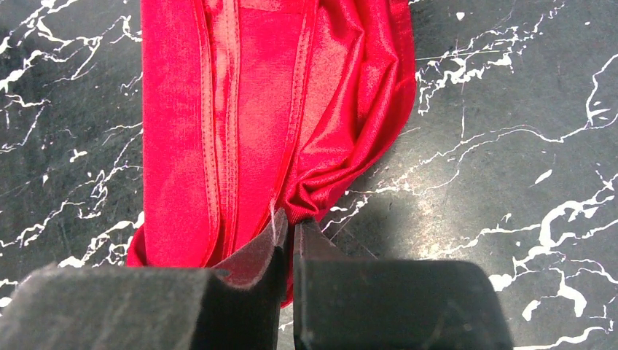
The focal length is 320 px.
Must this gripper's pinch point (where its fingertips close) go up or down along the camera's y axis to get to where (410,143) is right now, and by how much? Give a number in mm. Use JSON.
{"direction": "up", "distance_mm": 38}

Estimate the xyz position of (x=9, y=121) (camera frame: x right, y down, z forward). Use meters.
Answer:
(-0.250, -0.047, 0.260)

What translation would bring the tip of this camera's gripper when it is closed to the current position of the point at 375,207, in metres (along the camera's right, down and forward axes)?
(0.046, -0.001, 0.035)

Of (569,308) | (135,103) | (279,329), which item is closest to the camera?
(279,329)

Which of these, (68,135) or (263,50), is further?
(68,135)

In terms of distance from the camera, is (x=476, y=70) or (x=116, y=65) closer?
(x=476, y=70)

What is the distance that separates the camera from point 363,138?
172mm

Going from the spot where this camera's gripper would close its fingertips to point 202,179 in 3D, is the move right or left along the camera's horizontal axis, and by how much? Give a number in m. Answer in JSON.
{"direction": "left", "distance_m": 0.060}

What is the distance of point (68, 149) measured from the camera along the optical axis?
24.2 centimetres

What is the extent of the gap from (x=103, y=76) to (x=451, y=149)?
0.837 ft

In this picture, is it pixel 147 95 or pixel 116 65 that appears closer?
pixel 147 95

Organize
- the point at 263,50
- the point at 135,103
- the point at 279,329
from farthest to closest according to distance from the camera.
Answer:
the point at 135,103
the point at 263,50
the point at 279,329

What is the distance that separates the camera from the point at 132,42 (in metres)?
0.24

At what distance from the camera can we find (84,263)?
228 millimetres

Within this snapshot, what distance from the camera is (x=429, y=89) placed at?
18.3cm

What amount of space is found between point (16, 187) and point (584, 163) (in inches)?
15.27

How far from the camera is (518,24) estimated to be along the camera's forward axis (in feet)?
0.58

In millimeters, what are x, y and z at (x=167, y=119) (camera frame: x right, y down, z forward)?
(-93, -38, 206)

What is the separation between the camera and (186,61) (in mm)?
206

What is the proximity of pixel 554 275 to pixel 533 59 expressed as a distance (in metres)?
0.12

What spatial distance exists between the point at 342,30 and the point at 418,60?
49 mm

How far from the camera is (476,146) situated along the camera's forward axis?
174mm

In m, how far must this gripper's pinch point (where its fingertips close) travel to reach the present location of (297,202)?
0.02

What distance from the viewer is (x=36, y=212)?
0.24 metres

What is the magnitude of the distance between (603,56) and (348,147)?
0.14 m

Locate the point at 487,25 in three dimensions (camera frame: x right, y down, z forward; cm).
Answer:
(10.2, -8.7, 17.9)

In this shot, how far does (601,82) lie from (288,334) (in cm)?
19.8
